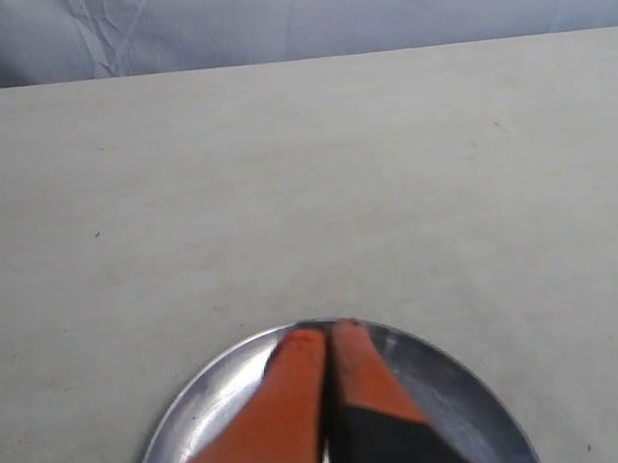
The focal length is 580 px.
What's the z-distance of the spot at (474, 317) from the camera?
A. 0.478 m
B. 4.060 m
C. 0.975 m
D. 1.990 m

A

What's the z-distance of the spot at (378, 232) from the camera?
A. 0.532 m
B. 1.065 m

A

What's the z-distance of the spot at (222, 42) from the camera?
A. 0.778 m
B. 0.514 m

A

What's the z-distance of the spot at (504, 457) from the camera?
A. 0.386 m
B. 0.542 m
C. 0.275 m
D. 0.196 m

A

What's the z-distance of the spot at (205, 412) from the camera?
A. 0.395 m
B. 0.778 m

A

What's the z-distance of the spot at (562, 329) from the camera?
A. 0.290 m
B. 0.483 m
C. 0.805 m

B

